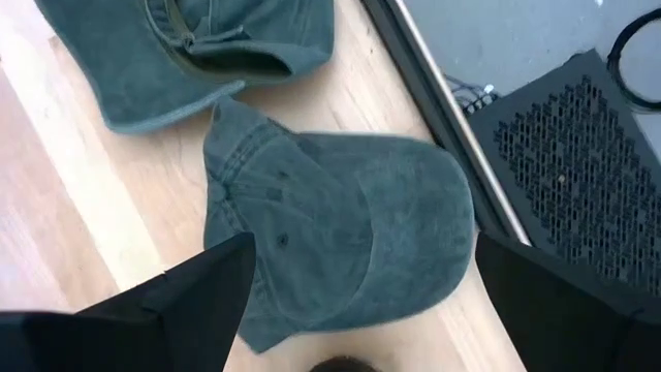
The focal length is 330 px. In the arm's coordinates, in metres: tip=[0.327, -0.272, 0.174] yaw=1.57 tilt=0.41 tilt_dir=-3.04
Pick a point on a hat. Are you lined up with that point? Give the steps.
Hat: at (352, 205)
Where the gripper would land: (354, 224)
Gap right in the image ≈ -0.001 m
Gap up in the image ≈ 0.012 m
Image right, in the arm's axes = (cos(yaw), sin(yaw)) = (cos(1.57), sin(1.57)) = (0.001, 1.000)
Image up, in the arm's axes = (-sin(yaw), cos(yaw)) = (-1.000, 0.001)
Move = gap right × image right + gap up × image up = -0.001 × (0.001, 1.000) + 0.012 × (-1.000, 0.001) = (-0.012, -0.001) m
New position = tip + move = (0.327, -0.272) + (-0.012, -0.001) = (0.315, -0.273) m
Length of the move = √((-0.012)² + (-0.001)²) = 0.012 m
Lined up (within 0.02 m)? 0.012 < 0.02, so yes
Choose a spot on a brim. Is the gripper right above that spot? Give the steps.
Brim: at (409, 176)
Where the gripper would land: (354, 224)
Gap right in the image ≈ 0.040 m
Gap up in the image ≈ 0.033 m
Image right, in the arm's axes = (cos(yaw), sin(yaw)) = (cos(1.57), sin(1.57)) = (0.001, 1.000)
Image up, in the arm's axes = (-sin(yaw), cos(yaw)) = (-1.000, 0.001)
Move = gap right × image right + gap up × image up = 0.040 × (0.001, 1.000) + 0.033 × (-1.000, 0.001) = (-0.033, 0.040) m
New position = tip + move = (0.327, -0.272) + (-0.033, 0.040) = (0.294, -0.232) m
Length of the move = √((-0.033)² + 0.040²) = 0.052 m
Lined up (within 0.02 m)? 0.052 ≥ 0.02, so no
